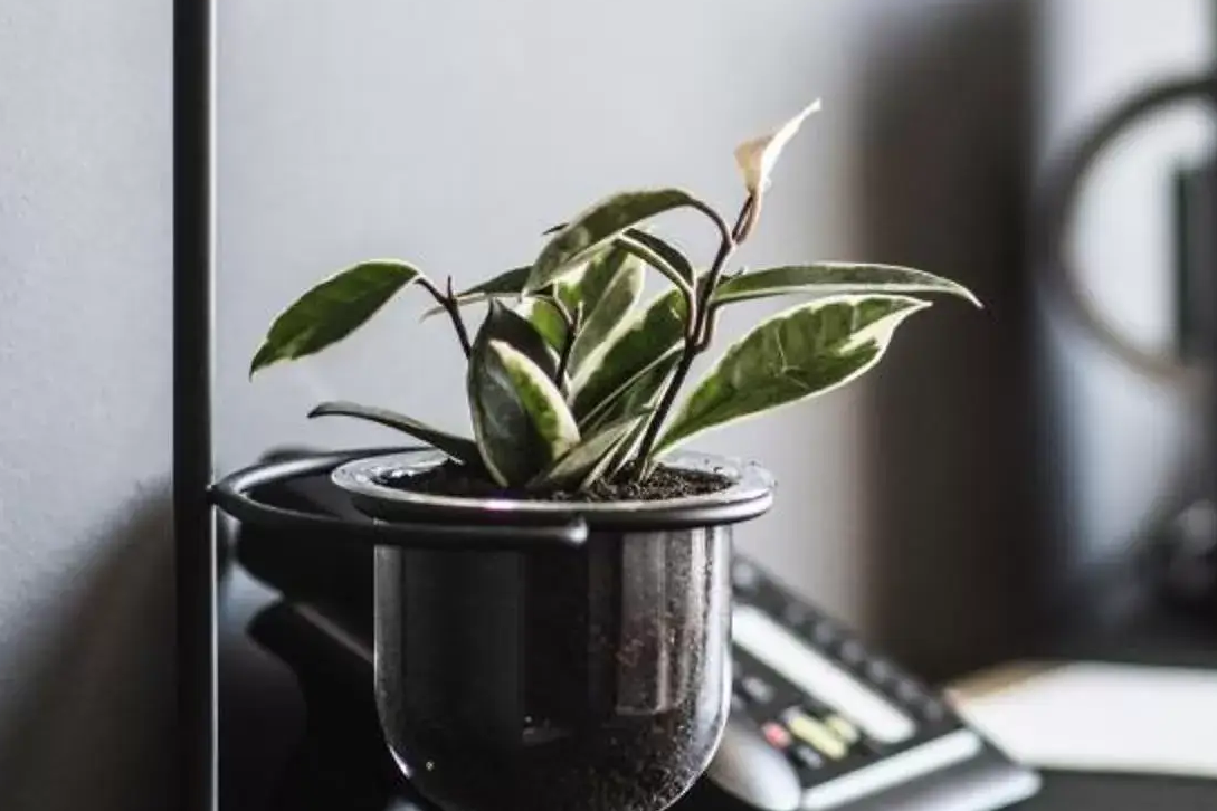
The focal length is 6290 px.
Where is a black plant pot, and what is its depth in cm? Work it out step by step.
Position in the image: (552, 643)
Edge pixels: (374, 617), (726, 667)
Size in the image = √((726 − 374)² + (667 − 617)²) = 356 px
True size ≈ 8.6 cm
Distance = focal length × true size ÷ size in the image = 6290 × 8.6 ÷ 356 = 151.9 cm
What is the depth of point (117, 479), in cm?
171.2
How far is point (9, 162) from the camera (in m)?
1.67
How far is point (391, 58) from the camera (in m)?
1.82
